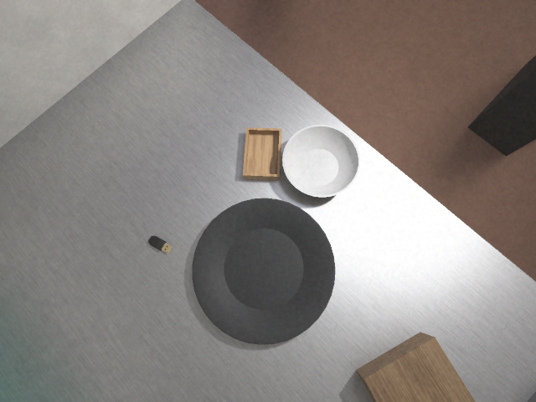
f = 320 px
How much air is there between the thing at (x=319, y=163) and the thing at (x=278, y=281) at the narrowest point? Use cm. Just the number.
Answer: 2.5
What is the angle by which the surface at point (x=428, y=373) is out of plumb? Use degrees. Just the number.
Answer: 90
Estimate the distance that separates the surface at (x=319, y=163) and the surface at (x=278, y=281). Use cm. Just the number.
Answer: 20.6
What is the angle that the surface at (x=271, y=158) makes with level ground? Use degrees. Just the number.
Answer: 0
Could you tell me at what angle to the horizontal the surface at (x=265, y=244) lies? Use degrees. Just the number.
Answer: 0
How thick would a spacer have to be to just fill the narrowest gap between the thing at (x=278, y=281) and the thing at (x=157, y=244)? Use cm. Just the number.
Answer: 4.5
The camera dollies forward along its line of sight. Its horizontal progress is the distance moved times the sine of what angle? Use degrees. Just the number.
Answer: 15
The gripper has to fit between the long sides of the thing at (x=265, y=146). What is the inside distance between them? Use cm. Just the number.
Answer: 5.2
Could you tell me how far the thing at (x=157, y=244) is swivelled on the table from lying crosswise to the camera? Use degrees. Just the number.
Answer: 28
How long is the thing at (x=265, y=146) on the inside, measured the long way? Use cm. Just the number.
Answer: 7.8
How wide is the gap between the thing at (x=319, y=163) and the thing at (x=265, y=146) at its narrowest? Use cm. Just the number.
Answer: 1.0
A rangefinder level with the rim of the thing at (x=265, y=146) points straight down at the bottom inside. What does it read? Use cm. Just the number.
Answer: 1.5
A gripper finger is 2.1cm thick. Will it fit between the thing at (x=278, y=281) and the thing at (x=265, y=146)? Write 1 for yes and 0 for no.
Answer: 1
